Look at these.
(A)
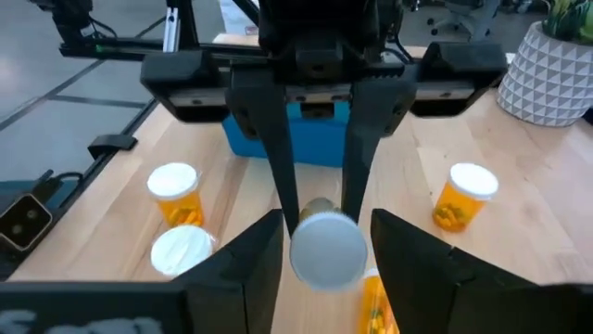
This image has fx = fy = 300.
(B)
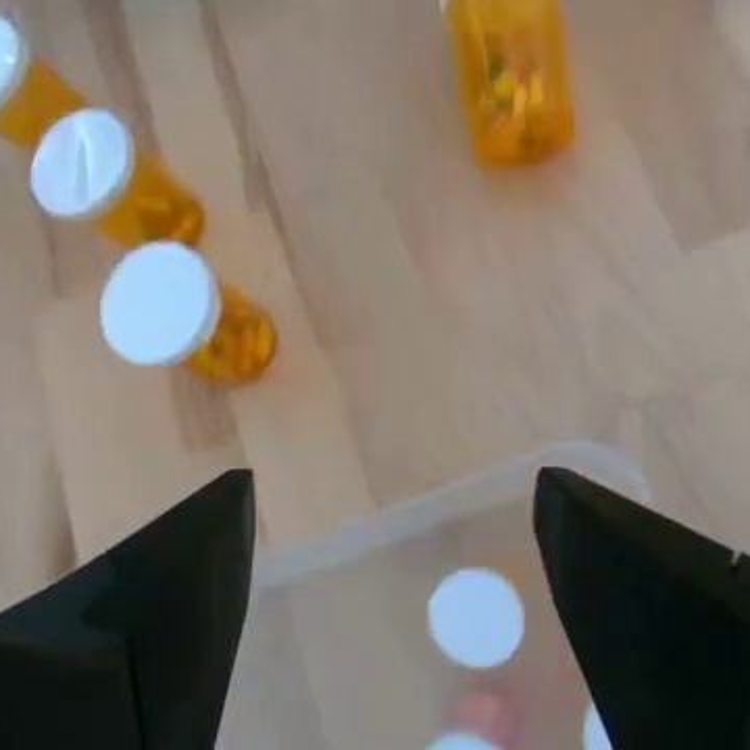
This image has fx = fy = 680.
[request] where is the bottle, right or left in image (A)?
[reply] left
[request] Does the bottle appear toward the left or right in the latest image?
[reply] right
